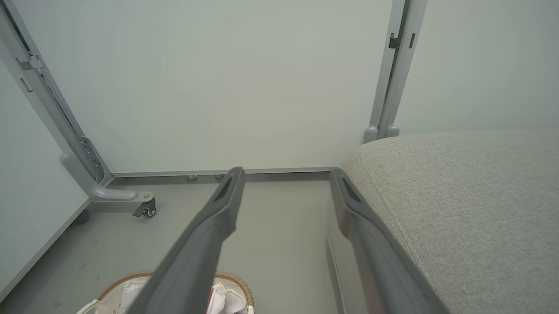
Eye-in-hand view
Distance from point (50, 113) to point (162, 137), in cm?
31.2

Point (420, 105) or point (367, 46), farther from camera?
point (420, 105)

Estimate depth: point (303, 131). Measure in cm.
71.0

